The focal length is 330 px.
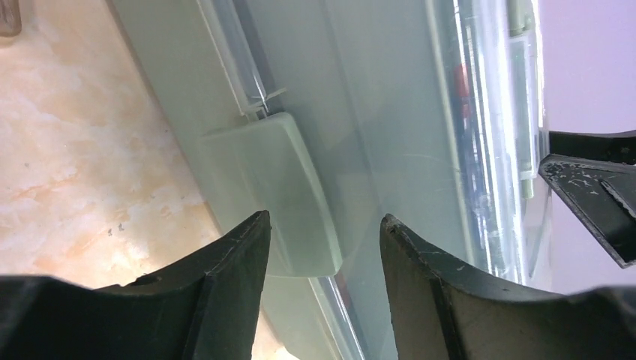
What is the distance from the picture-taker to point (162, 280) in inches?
2.86

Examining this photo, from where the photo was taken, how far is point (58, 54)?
18.9 cm

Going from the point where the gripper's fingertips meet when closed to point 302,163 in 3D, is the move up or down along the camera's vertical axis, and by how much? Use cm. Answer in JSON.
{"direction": "up", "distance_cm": 2.7}

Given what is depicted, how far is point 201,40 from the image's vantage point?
0.16m

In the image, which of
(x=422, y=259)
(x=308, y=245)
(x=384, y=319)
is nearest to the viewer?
(x=422, y=259)

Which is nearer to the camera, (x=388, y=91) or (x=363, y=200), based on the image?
(x=388, y=91)

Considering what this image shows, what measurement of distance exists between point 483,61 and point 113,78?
0.22 metres

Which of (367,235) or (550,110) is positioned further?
(550,110)

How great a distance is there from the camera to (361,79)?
0.15m

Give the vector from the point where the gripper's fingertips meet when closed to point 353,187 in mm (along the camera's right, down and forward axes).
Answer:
(16, -15, 27)

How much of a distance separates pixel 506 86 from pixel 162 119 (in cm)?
22.0

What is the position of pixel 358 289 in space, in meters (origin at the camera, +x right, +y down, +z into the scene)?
(0.022, 0.067, 0.199)

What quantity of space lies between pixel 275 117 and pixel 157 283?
0.324 feet

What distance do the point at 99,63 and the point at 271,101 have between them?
0.13 meters

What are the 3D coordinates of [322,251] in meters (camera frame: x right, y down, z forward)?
(-0.001, 0.038, 0.171)

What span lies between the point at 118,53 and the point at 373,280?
0.22 meters

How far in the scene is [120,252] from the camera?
0.21 metres

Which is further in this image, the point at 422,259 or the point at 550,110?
the point at 550,110

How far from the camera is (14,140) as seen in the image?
0.572 feet

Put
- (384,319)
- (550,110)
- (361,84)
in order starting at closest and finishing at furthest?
1. (361,84)
2. (384,319)
3. (550,110)

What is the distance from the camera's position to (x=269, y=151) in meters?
0.16

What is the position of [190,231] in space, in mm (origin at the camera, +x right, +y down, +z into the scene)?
(-104, 40, 253)

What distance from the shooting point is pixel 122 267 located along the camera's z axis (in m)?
0.21

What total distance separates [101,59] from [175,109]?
0.177 ft

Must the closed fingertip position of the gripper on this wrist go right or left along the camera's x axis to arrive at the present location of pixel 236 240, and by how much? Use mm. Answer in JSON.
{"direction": "left", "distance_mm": 29}

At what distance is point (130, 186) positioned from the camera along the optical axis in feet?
0.72

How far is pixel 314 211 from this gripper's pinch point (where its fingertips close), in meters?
0.01
